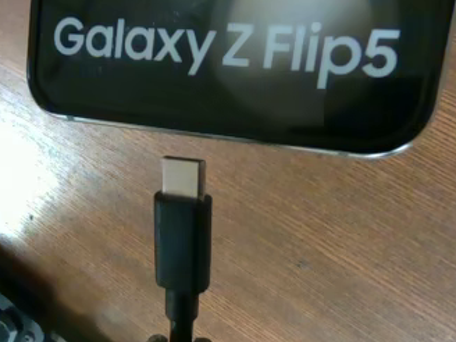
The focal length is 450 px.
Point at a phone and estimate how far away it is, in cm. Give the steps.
Location: (269, 43)
Opposite edges: (29, 50), (446, 50)
Apparent size = 446 − 29 = 417 px
Physical size ≈ 6.9 cm
Depth = focal length × physical size / apparent size = 450 × 6.9 / 417 = 7.4 cm
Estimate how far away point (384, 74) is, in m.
0.065
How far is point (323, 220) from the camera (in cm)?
27.6
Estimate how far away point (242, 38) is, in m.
0.071
